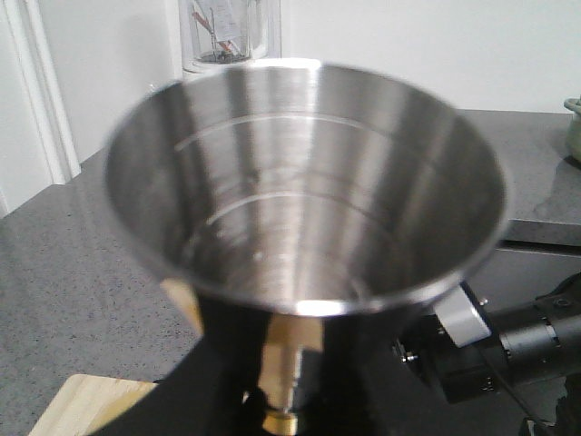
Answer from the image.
camera-to-point (526,24) distance = 107.3 centimetres
far object point (559,25) vs point (466,331) = Point (559,25)
estimated depth of point (481,209) = 8.5 centimetres
